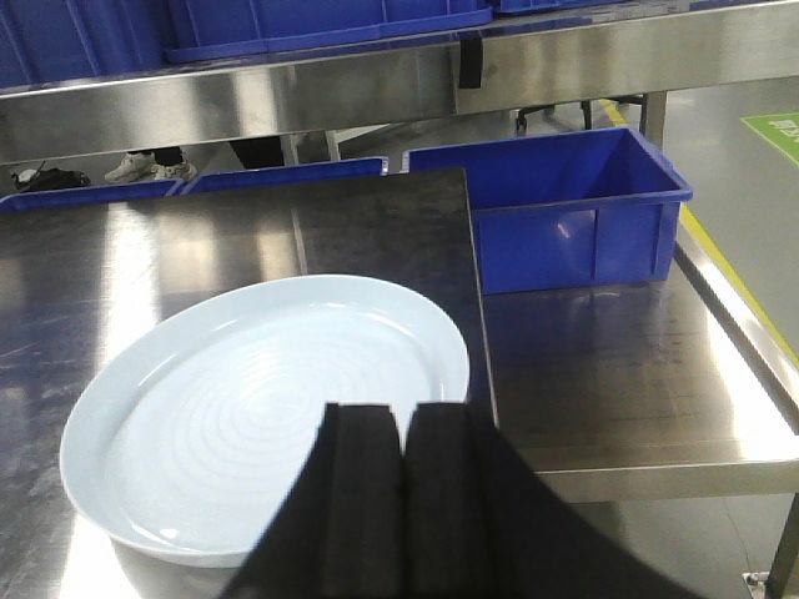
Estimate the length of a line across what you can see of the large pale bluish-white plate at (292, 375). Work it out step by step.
Actual span ≈ 17.9 cm
Opposite edges: (93, 521), (410, 290)
Apparent span = √((410 - 93)² + (521 - 290)²) = 392 px
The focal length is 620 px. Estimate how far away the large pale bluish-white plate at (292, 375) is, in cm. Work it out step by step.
Depth = focal length × actual span / apparent span = 620 × 17.9 / 392 = 28.3 cm
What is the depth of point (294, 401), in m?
0.304
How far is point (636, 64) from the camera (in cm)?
49.2
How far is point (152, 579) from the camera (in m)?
0.236
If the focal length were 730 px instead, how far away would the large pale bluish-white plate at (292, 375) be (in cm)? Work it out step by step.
Depth = focal length × actual span / apparent span = 730 × 17.9 / 392 = 33.3 cm
